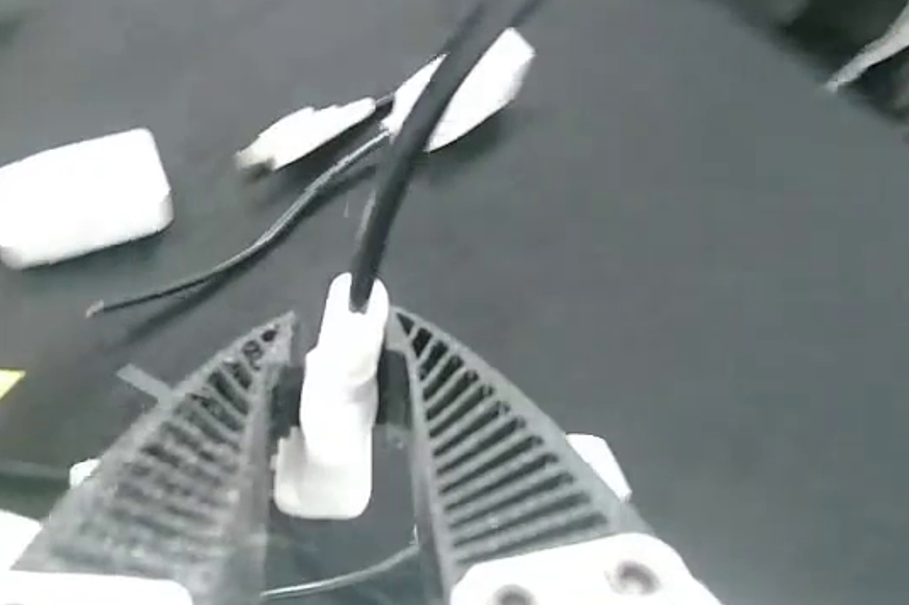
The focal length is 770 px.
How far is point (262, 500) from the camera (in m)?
0.098
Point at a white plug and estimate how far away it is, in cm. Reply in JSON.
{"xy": [325, 461], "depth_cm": 12.4}
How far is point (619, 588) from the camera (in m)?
0.078
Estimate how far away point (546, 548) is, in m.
0.084
